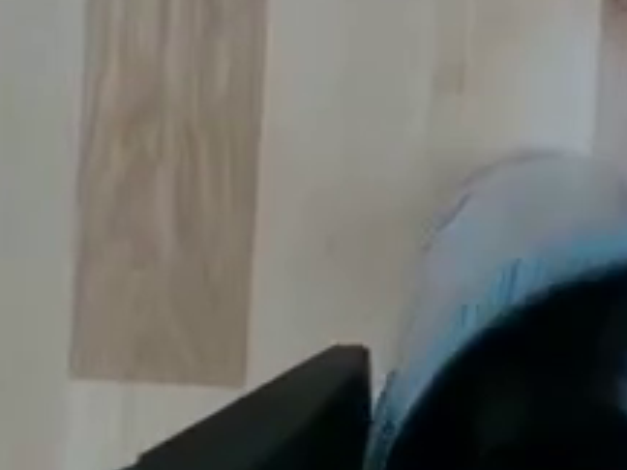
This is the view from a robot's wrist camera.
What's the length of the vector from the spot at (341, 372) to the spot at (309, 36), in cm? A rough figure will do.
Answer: 17
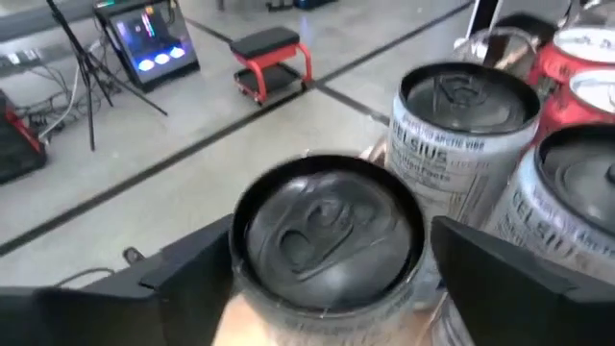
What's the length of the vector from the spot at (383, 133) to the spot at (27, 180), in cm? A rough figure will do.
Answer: 197
